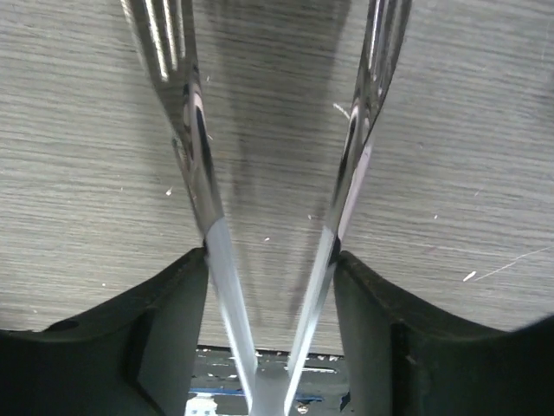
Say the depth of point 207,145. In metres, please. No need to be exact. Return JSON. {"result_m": 0.14}
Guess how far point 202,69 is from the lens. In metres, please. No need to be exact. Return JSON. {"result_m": 0.12}
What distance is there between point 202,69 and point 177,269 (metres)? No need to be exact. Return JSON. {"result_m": 0.06}
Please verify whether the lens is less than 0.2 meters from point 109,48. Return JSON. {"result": true}
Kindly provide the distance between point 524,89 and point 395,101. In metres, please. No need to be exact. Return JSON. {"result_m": 0.04}
